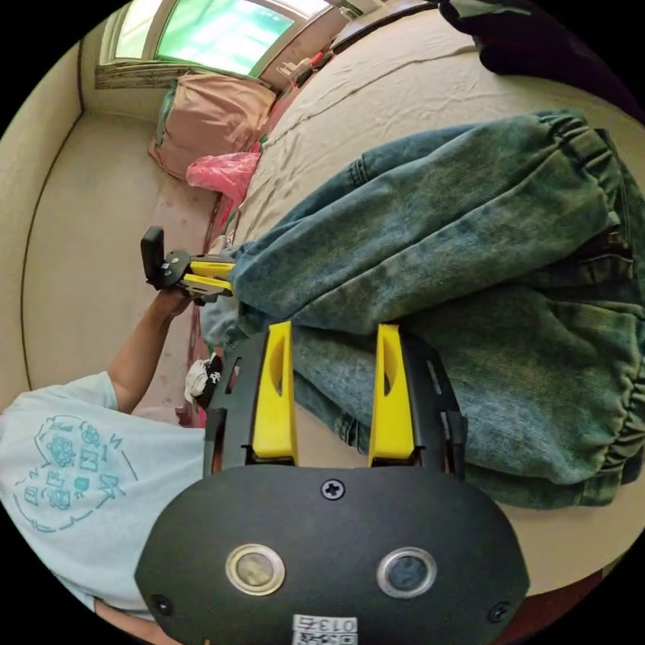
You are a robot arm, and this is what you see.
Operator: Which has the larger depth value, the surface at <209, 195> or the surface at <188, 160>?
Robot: The surface at <209, 195>.
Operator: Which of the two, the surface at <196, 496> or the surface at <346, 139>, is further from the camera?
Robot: The surface at <346, 139>.
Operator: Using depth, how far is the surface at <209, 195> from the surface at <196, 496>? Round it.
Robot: 253 cm.
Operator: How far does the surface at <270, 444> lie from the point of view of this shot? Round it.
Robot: 6 cm.
